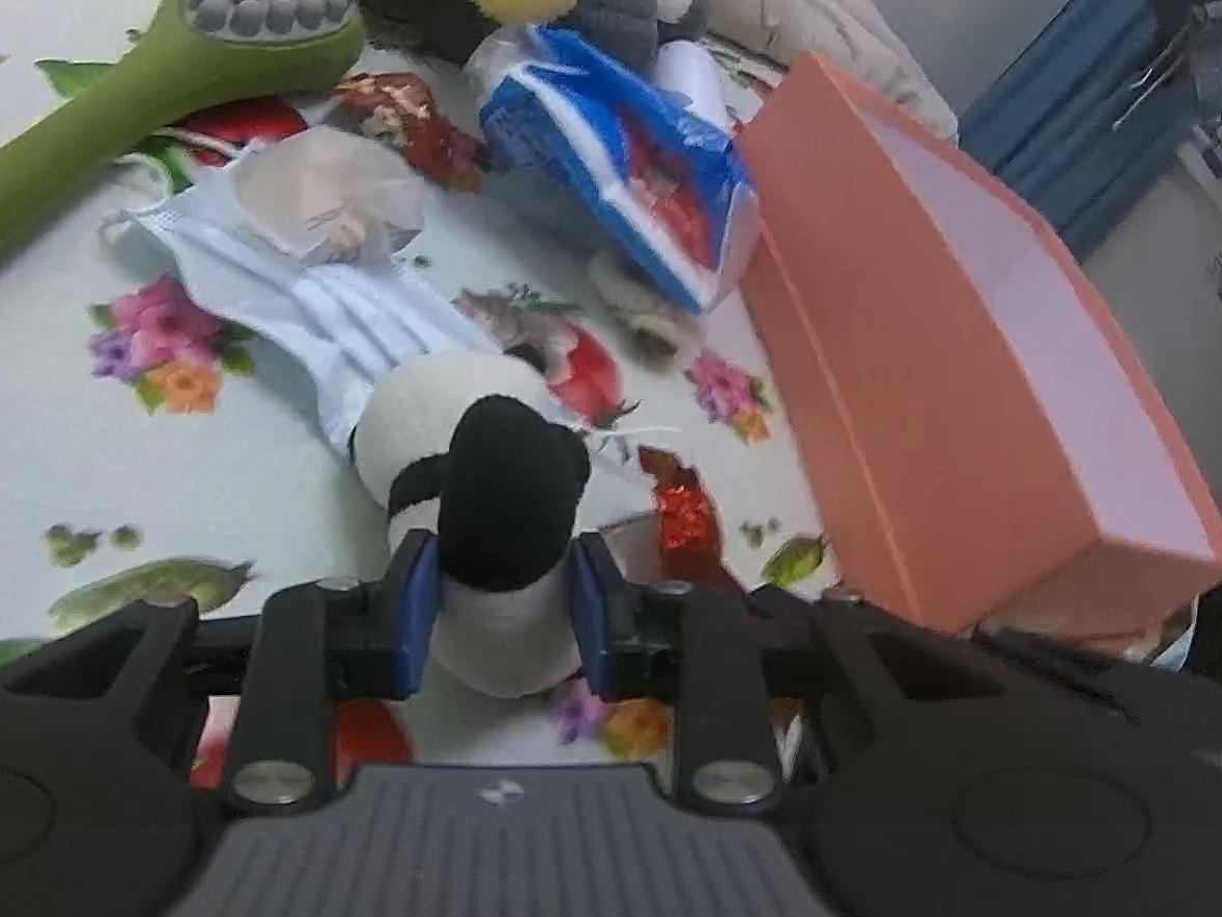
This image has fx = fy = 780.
> How far is the blue-and-white plastic pack at <666, 183> from where the picture was taken? Use a full sentence.
The distance from the camera to the blue-and-white plastic pack at <666, 183> comes out to 34.4 centimetres.
> Which is closer to the camera if you compare the flowered sheet at <70, 446> and the small black-and-white panda plush at <487, 513>? Use a full sentence.
Of the two, the flowered sheet at <70, 446> and the small black-and-white panda plush at <487, 513>, the one nearest the camera is the small black-and-white panda plush.
> Please tell me how long the blue-and-white plastic pack at <666, 183> is. Use a full sentence.
At full length, the blue-and-white plastic pack at <666, 183> measures close to 15.7 centimetres.
